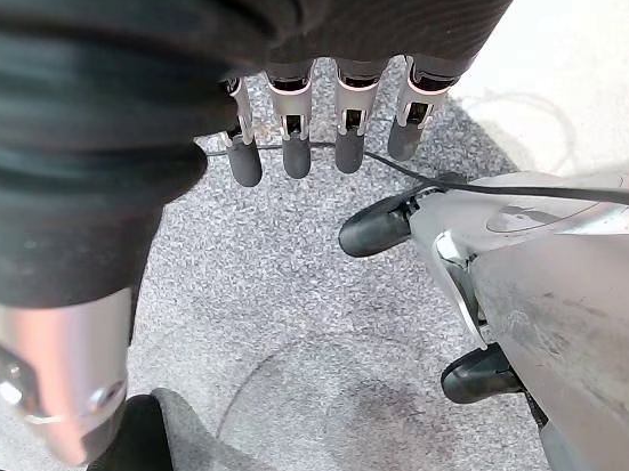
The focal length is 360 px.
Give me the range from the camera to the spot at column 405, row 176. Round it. 54 cm.
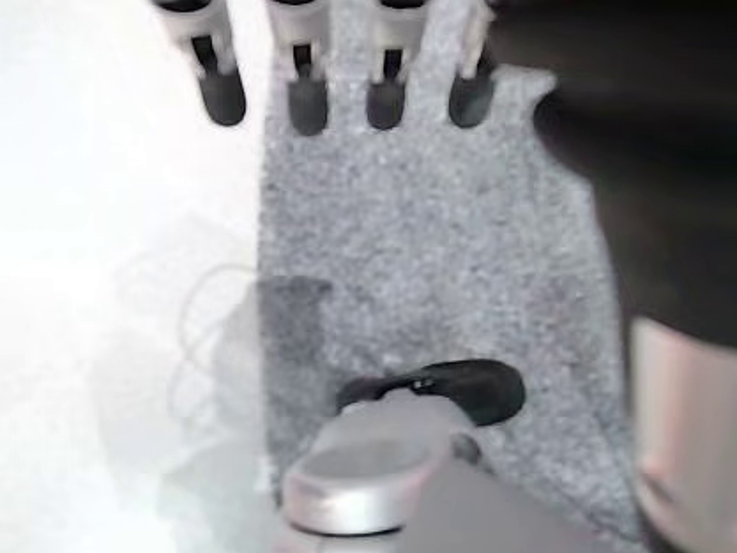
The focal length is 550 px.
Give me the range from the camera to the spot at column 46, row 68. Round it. 63 cm.
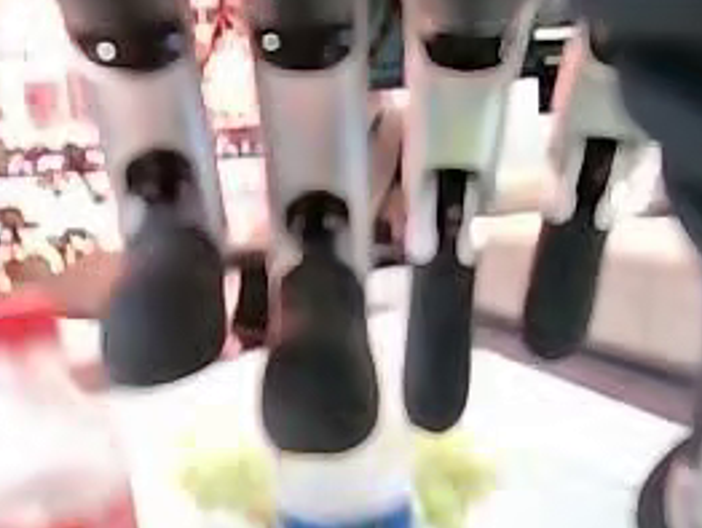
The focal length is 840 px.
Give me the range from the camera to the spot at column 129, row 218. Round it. 11 cm.
